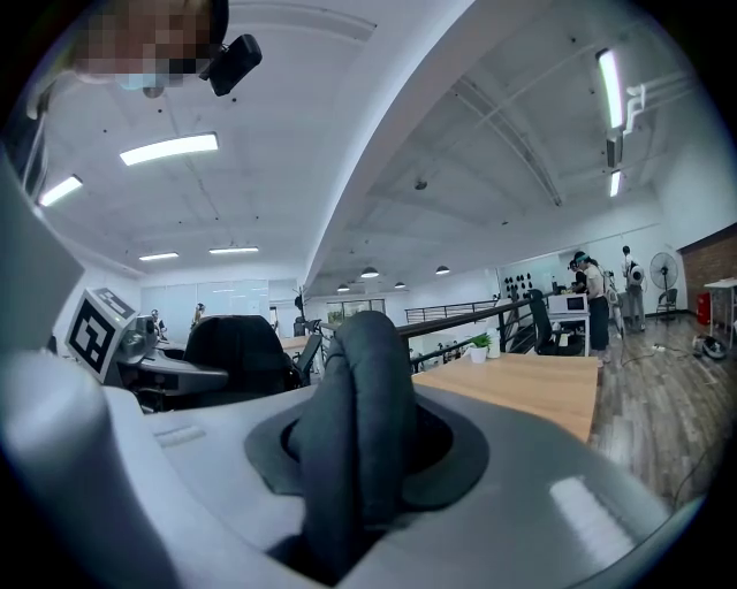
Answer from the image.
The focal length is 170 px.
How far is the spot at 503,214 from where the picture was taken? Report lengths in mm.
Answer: 4336 mm
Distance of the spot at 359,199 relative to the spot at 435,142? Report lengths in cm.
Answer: 199 cm
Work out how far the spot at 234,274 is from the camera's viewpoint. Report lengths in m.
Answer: 4.62 m
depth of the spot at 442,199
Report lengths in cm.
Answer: 375 cm
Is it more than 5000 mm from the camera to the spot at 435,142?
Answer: nope
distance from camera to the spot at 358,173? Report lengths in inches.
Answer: 46 in
